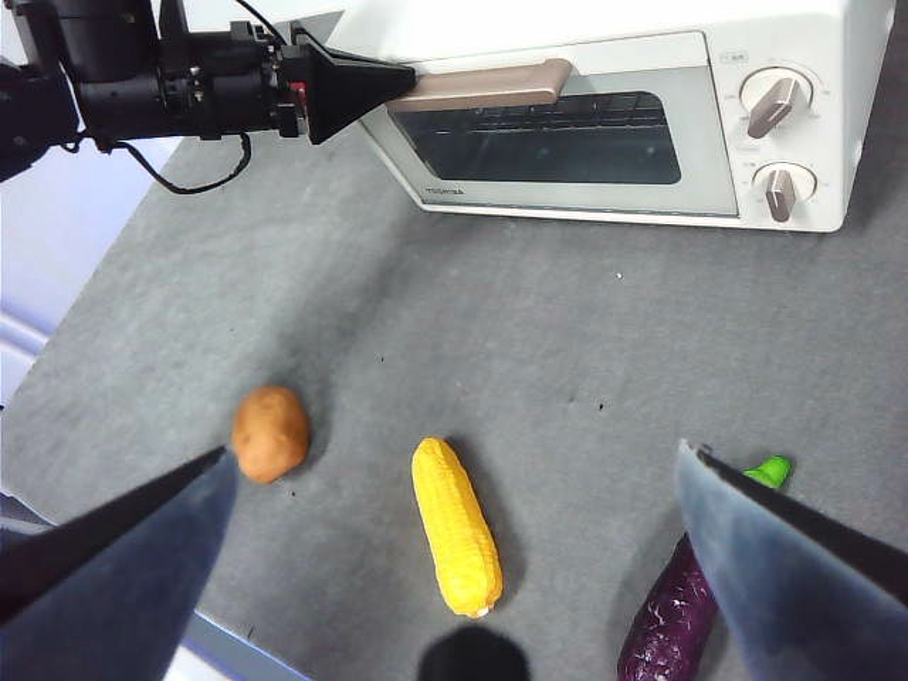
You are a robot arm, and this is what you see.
Aligning the claw with the eggplant at pixel [680, 623] in the gripper frame takes 11.9 cm to the right and 20.4 cm down.
The fingertips would draw level with the eggplant at pixel [680, 623] after a forward move of 15.9 cm.
